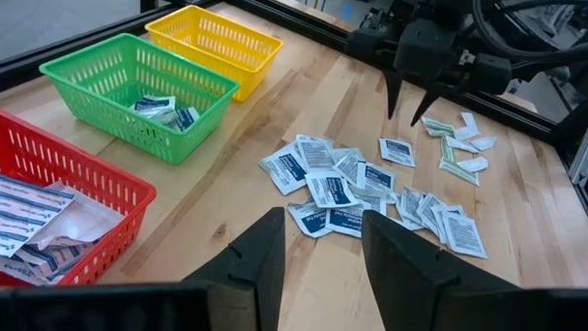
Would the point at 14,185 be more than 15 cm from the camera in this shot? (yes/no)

yes

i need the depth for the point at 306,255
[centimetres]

about 28.8 cm

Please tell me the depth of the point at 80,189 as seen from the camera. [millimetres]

about 252 mm

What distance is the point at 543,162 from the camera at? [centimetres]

about 53.6 cm

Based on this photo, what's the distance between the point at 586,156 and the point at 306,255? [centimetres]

about 54.2 cm

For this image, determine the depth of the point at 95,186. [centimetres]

about 24.6 cm

